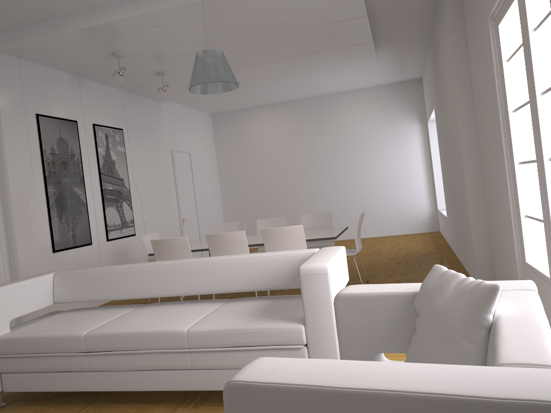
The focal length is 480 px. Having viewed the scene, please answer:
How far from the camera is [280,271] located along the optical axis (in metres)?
3.45

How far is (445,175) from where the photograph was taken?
304 inches

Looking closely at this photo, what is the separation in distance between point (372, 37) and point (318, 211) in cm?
547

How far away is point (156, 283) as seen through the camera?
3.71 meters

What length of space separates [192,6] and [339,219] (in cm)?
736

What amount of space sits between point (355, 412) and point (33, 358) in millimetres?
2953

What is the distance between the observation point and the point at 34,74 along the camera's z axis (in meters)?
6.09

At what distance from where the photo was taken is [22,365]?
3.30 m

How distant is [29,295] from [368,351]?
2890mm

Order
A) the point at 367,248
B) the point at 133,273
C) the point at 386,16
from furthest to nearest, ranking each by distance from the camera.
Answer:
the point at 367,248 → the point at 386,16 → the point at 133,273

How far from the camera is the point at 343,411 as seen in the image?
1071 mm

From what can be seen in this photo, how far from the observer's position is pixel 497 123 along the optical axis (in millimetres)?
4126

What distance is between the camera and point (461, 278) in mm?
1702

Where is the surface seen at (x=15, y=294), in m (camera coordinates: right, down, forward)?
(-1.96, 0.74, 3.60)

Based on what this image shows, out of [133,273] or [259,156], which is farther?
[259,156]

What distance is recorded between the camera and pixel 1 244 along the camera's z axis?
5456 millimetres

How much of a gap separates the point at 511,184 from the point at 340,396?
3264 mm

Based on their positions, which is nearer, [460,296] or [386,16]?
[460,296]

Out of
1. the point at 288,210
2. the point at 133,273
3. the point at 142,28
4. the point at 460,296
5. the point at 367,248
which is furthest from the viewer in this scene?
the point at 288,210

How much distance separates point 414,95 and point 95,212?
7433mm

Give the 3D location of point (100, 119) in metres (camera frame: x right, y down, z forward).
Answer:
(-2.69, -1.19, 7.34)

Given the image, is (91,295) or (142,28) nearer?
(91,295)

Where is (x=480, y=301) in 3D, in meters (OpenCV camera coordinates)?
(0.64, 0.33, 1.49)
